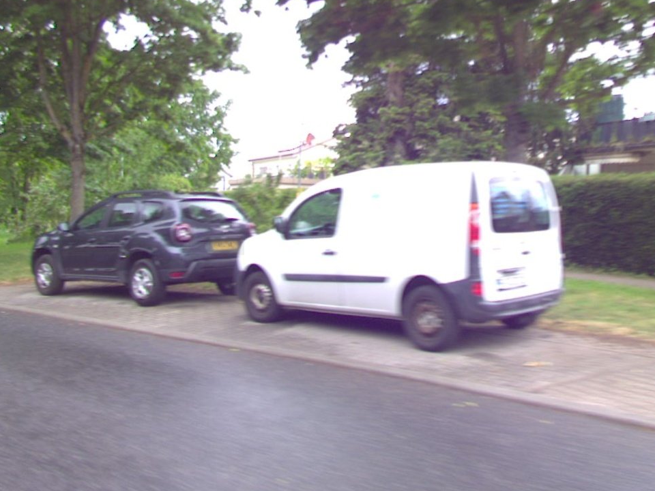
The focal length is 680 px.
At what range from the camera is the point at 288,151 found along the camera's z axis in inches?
2567

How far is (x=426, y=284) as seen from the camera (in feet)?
21.3

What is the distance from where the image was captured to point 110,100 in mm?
17345

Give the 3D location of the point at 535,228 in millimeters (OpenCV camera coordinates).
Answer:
(2094, -163, 6655)

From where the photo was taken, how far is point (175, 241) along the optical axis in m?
9.91

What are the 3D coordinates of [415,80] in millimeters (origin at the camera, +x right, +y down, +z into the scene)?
(3036, -5479, 22870)

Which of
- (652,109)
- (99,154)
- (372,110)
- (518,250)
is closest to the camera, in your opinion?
(518,250)

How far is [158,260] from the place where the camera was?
393 inches

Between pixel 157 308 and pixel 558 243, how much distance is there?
5604mm

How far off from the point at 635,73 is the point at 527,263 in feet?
20.5

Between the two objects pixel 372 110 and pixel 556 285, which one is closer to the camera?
pixel 556 285

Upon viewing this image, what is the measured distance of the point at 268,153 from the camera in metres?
71.1

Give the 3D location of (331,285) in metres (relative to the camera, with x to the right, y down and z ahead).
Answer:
(0.07, 0.42, 7.46)

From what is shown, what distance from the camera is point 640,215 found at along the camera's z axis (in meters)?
12.6

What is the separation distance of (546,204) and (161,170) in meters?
23.2

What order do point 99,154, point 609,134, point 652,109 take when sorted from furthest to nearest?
point 609,134, point 652,109, point 99,154

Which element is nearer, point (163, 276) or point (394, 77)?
point (163, 276)

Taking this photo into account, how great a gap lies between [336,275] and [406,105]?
16.3 metres

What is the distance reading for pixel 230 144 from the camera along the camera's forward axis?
80.3 meters

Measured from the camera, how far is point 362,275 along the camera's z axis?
7.10m

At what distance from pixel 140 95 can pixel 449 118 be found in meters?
10.0

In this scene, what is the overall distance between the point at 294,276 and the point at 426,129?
50.1ft

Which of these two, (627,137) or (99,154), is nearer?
(99,154)
